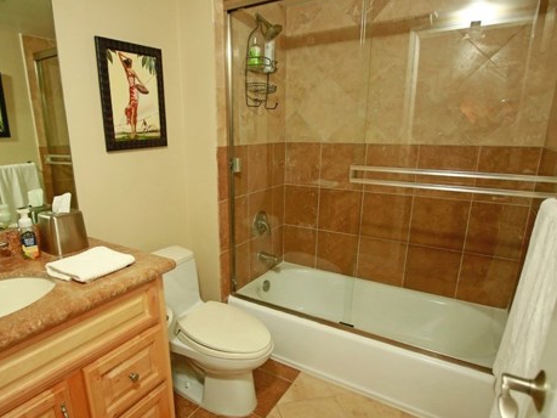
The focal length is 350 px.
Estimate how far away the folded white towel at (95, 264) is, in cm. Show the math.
Opposite edges: (45, 266), (135, 259)
True size: about 32.0 cm
Apparent size = sqrt((135 - 45)^2 + (266 - 259)^2) = 90 px
Distance from the camera = focal length * true size / apparent size = 350 * 32.0 / 90 = 124.4 cm
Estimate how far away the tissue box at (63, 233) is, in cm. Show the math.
Opposite edges: (38, 234), (87, 234)
True size: about 19.5 cm
Apparent size = 87 - 38 = 49 px
Distance from the camera = focal length * true size / apparent size = 350 * 19.5 / 49 = 139.3 cm
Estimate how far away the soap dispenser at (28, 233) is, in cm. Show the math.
Opposite edges: (23, 208), (32, 259)
True size: about 19.9 cm
Apparent size = sqrt((32 - 23)^2 + (259 - 208)^2) = 52 px
Distance from the camera = focal length * true size / apparent size = 350 * 19.9 / 52 = 133.9 cm
